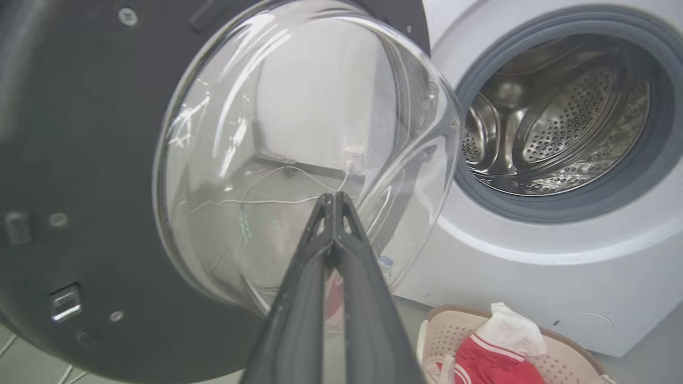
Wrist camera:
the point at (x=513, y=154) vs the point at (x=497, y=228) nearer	point at (x=497, y=228)
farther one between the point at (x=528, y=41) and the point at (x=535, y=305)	point at (x=535, y=305)
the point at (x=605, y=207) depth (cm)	43
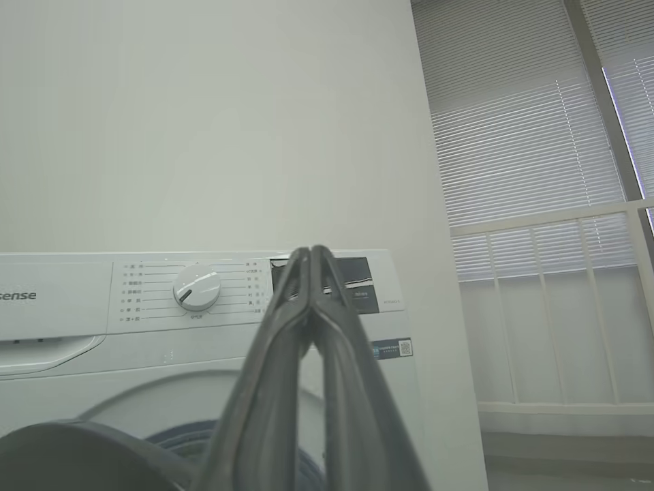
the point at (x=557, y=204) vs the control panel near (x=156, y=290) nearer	control panel near (x=156, y=290)
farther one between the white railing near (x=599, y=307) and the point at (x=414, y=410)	white railing near (x=599, y=307)
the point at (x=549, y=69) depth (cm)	146
